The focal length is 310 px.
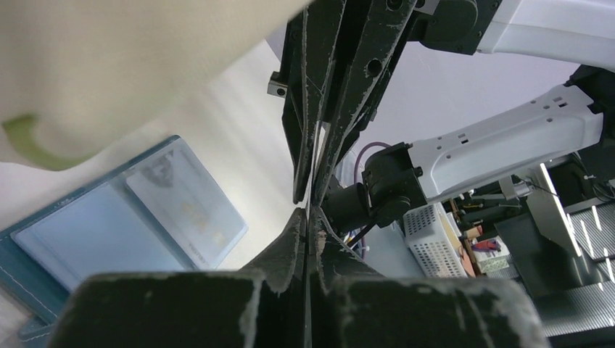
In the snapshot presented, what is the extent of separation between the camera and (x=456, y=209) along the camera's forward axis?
1.369m

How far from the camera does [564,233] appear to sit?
883 millimetres

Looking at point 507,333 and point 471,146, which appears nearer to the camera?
point 507,333

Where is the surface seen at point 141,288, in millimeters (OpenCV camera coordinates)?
(-18, 12, 33)

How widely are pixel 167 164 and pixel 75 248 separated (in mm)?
81

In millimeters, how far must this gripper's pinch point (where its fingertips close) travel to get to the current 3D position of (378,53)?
91

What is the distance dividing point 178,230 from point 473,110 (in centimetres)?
65.5

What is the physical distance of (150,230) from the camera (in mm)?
207

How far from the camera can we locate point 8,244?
14.4 cm

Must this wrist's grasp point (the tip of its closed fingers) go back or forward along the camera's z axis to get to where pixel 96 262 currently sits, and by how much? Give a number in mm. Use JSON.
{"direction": "forward", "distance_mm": 22}

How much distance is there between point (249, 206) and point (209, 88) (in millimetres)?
143

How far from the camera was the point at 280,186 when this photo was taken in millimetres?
397

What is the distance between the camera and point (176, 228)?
0.223 meters

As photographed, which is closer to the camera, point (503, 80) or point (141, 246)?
point (141, 246)

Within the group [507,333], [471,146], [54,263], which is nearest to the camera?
[507,333]

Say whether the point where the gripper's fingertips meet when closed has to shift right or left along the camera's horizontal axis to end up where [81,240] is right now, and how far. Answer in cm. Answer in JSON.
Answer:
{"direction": "left", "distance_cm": 12.4}

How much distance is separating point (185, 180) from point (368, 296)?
0.754ft

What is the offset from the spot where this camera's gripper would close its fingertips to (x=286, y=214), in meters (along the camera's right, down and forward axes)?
(-0.030, 0.030, 0.232)

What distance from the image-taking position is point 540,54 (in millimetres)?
274

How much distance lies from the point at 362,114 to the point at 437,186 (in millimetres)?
227

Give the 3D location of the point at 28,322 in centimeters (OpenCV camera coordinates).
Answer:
(-13.2, 6.9, 14.5)

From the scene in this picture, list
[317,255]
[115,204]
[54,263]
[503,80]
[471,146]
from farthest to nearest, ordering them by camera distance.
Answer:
[503,80] → [471,146] → [115,204] → [54,263] → [317,255]

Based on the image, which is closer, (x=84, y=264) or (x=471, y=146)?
(x=84, y=264)

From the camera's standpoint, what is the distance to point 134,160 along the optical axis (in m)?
0.227

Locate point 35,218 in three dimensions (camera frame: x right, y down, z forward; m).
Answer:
(-0.142, 0.022, 0.158)

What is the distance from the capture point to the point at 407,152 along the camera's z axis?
409 mm

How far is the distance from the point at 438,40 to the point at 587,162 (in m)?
0.281
